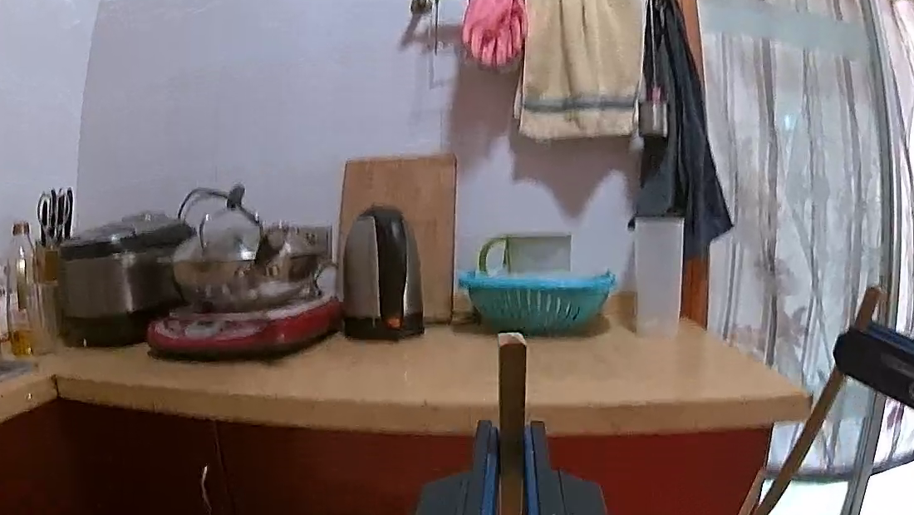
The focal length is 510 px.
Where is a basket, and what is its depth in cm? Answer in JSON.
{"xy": [509, 302], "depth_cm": 87.5}
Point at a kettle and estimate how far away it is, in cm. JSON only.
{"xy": [380, 257], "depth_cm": 83.5}
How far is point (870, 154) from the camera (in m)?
1.220
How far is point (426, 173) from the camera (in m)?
1.070
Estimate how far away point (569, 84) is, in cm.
98.1
